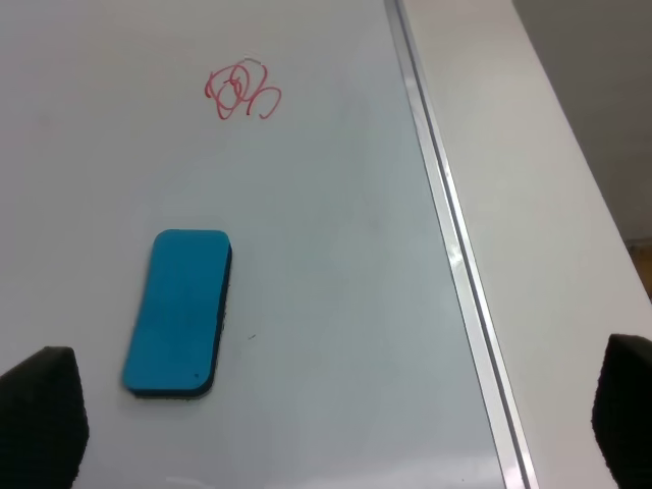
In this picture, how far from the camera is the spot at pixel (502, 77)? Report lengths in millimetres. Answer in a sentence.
Seen from the camera, the spot at pixel (502, 77) lies at a depth of 572 mm.
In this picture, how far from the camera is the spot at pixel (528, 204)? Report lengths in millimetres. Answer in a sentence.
Seen from the camera, the spot at pixel (528, 204) lies at a depth of 478 mm.
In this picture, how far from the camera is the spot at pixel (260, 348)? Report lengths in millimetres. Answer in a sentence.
Seen from the camera, the spot at pixel (260, 348) lies at a depth of 408 mm.
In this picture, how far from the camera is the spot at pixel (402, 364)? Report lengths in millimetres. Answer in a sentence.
Seen from the camera, the spot at pixel (402, 364) lies at a depth of 399 mm.
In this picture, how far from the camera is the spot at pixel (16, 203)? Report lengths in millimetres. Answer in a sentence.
Seen from the camera, the spot at pixel (16, 203) lies at a depth of 496 mm.
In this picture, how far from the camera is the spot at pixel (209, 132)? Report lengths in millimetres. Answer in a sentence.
Seen from the camera, the spot at pixel (209, 132) lies at a depth of 540 mm.
